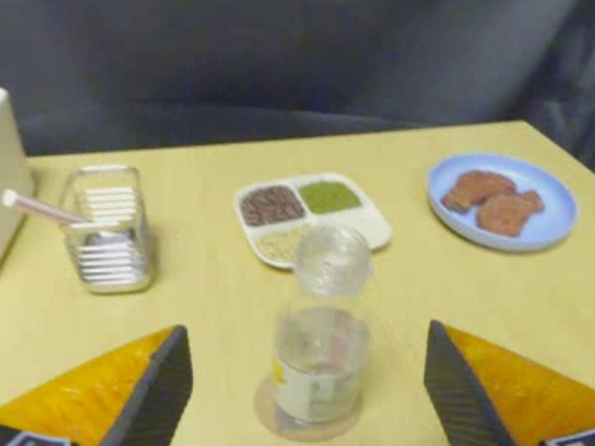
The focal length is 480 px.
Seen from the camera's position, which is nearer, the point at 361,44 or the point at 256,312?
the point at 256,312

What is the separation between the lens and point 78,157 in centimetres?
60.2

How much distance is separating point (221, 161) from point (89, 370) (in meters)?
0.51

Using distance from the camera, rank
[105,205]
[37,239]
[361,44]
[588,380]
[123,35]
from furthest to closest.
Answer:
[361,44], [123,35], [37,239], [105,205], [588,380]

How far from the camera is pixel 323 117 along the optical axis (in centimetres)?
77.3

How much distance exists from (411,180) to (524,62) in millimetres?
424

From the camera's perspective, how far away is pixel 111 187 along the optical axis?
414mm

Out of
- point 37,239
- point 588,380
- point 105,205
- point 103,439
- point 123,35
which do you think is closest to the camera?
point 103,439

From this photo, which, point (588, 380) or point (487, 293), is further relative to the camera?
point (487, 293)

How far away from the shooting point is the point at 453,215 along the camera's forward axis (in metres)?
0.49

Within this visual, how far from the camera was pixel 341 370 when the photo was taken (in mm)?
256

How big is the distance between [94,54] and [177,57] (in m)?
0.13

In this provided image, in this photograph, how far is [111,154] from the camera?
24.31 inches

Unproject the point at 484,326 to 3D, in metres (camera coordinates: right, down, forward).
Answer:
(0.162, 0.111, 0.395)

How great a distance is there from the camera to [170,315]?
1.302 feet

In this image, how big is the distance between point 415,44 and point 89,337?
676 millimetres

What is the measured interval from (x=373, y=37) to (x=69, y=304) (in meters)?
0.61

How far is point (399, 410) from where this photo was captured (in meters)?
0.33

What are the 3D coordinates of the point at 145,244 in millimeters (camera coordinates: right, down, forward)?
(-134, 25, 411)

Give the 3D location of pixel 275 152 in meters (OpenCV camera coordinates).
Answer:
(-0.030, -0.106, 0.631)

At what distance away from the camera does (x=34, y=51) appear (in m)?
0.61

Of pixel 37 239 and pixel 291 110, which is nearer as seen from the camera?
pixel 37 239

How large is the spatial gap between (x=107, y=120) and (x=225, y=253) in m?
0.40
